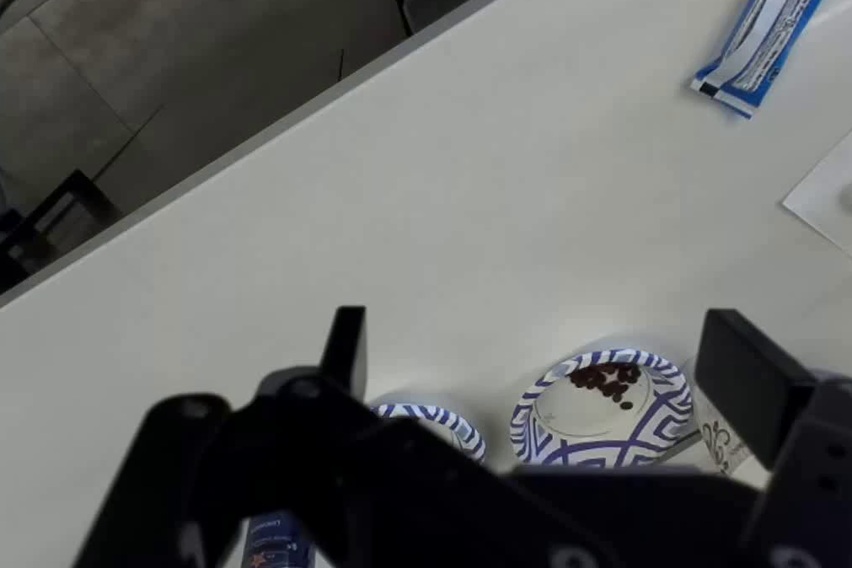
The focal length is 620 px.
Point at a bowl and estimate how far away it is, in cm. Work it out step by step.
Pixel: (597, 420)
Opposite edges: (514, 408), (692, 408)
Size in the image = 692 - 514 = 178 px
Physical size ≈ 14.7 cm
Depth = focal length * physical size / size in the image = 620 * 14.7 / 178 = 51.2 cm
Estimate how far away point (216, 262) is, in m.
0.450
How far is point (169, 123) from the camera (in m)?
1.272
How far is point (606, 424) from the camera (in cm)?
55.6
